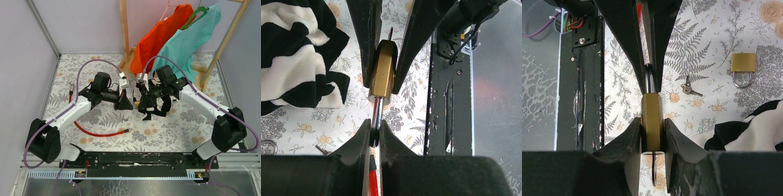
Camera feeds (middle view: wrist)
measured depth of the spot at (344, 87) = 0.30 m
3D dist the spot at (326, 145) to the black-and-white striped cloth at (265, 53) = 0.16 m
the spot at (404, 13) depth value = 0.43 m
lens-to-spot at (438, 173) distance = 0.03 m
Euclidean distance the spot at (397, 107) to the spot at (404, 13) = 0.24 m
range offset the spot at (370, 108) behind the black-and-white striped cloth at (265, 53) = 0.13 m
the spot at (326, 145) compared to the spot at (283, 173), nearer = The spot at (283, 173)
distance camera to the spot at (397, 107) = 0.36 m
